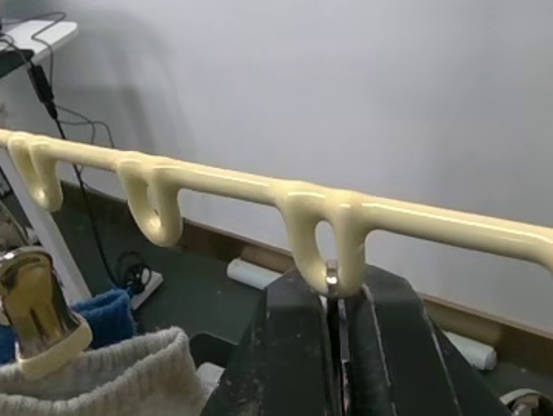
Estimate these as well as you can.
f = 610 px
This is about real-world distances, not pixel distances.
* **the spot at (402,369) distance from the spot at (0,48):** 1.194 m.
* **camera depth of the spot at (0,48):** 1.100 m.
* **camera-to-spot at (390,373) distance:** 0.069 m.
